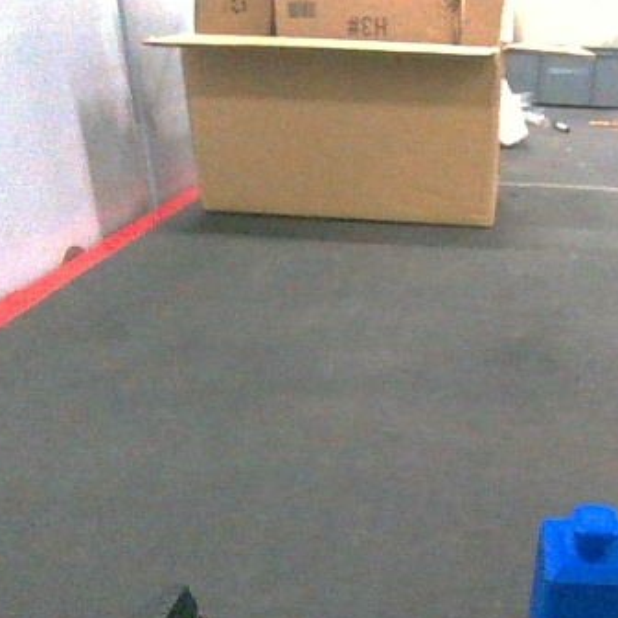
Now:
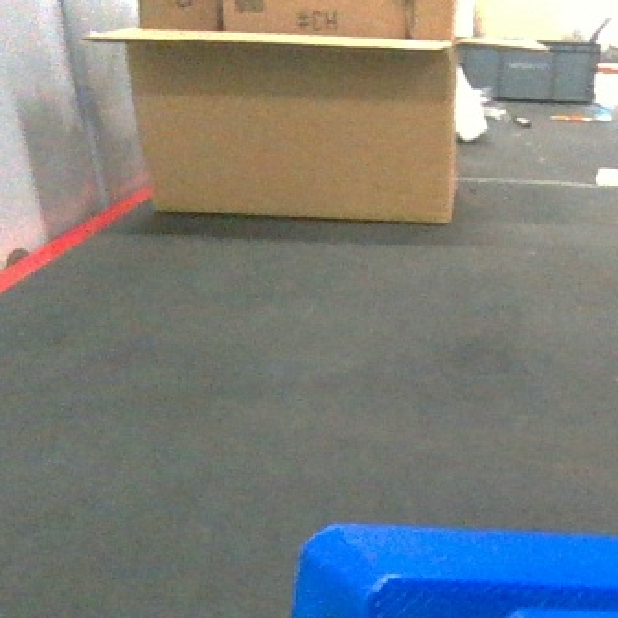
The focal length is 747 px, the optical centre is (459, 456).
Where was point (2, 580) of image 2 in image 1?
[71, 559]
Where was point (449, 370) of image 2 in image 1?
[495, 370]
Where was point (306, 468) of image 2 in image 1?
[357, 461]
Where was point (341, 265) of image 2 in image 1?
[385, 266]
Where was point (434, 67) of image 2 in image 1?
[482, 72]
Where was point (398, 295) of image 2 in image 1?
[442, 295]
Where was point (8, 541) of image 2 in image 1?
[75, 523]
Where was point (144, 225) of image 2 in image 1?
[193, 224]
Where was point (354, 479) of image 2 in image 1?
[404, 472]
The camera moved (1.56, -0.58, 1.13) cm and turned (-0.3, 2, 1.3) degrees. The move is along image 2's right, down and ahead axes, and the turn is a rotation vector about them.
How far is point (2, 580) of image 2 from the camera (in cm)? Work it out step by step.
Match in image 1: (71, 559)
Lens distortion: small
Without the rotation = (71, 559) rotated by (0.3, -2, -1.3) degrees = (40, 566)
Shift in x = 40 - 2 = 38 px
Pixels from centre = 40 - 459 = -419 px
Depth = (focal length × move right - pixels from centre × move ahead) / shift = (747 × 1.56 - (-419) × 1.13) / 38 = (1165.32 - (-473.47)) / 38 = 1638.79 / 38 = 43.1 cm
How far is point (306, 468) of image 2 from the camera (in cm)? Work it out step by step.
Match in image 1: (357, 461)
Lens distortion: small
Without the rotation = (357, 461) rotated by (0.3, -2, -1.3) degrees = (330, 460)
Shift in x = 330 - 306 = 24 px
Pixels from centre = 330 - 459 = -129 px
Depth = (focal length × move right - pixels from centre × move ahead) / shift = (747 × 1.56 - (-129) × 1.13) / 24 = (1165.32 - (-145.77)) / 24 = 1311.09 / 24 = 54.6 cm
